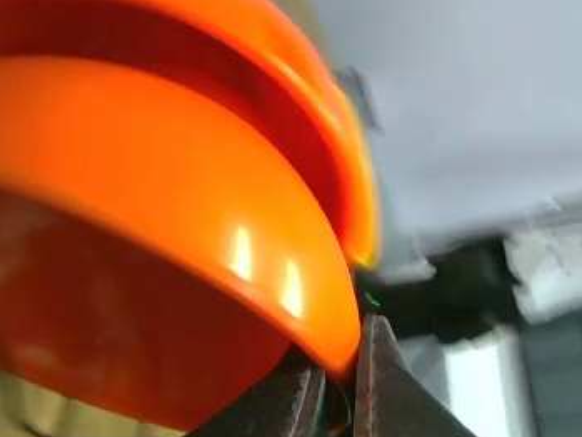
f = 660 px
Input: For this image, determine the depth of the spot at pixel <579, 226>. Measure in cm.
Output: 54.6 centimeters.
Input: The spot at pixel <62, 70> and the spot at pixel <379, 279>: distance? Measure in cm.
Output: 52.9 centimeters.
Input: The spot at pixel <379, 279> is further than the spot at pixel <62, 70> by how much? Measure in cm.
Output: 50.9 centimeters.
Input: In this image, which is closer: the spot at pixel <349, 10> or the spot at pixel <454, 326>?
Output: The spot at pixel <454, 326>.
Input: For this image, determine the depth of the spot at pixel <497, 234>. Measure in cm.
Output: 58.0 centimeters.
Input: Please tell me the depth of the spot at pixel <25, 339> as seen from the camera. Measure in cm.
Output: 17.4 centimeters.
